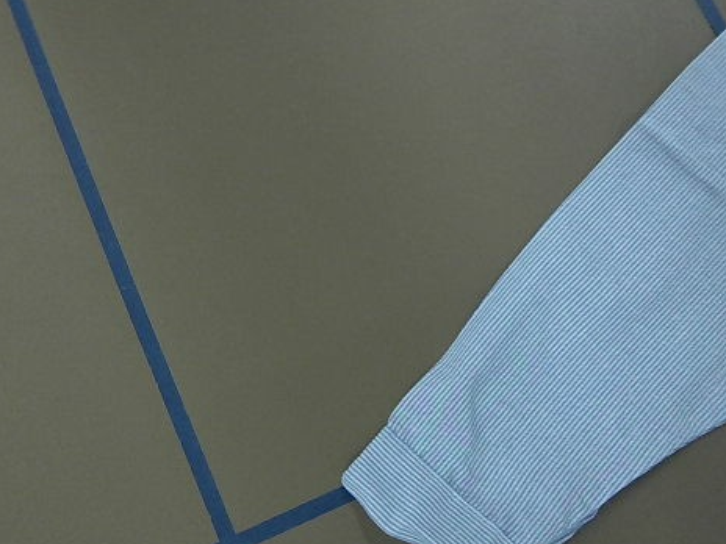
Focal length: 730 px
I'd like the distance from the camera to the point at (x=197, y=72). Depth: 18.1 inches.
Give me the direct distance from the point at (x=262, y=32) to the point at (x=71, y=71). I'd say 4.8 inches.
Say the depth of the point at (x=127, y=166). Approximately 17.7 inches.
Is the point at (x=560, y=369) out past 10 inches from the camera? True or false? True.
